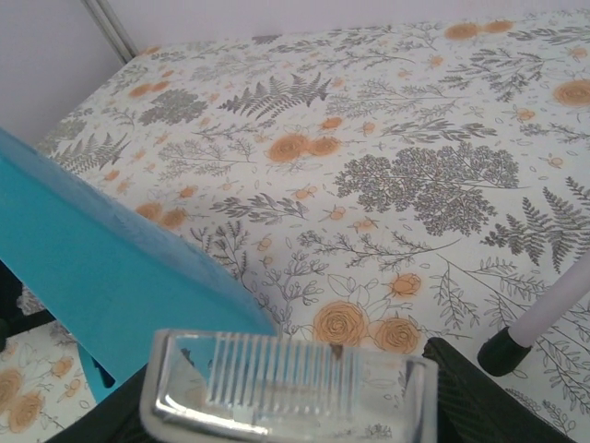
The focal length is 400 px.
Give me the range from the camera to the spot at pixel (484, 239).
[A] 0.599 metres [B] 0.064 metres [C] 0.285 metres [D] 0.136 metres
C
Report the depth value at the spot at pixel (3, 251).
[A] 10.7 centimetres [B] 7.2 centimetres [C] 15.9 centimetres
C
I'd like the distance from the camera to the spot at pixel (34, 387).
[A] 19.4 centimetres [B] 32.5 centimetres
B
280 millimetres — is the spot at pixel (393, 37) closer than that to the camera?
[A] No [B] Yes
A
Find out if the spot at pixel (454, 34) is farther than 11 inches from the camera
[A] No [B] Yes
B
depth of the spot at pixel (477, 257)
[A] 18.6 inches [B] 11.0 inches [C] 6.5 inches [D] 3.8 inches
B
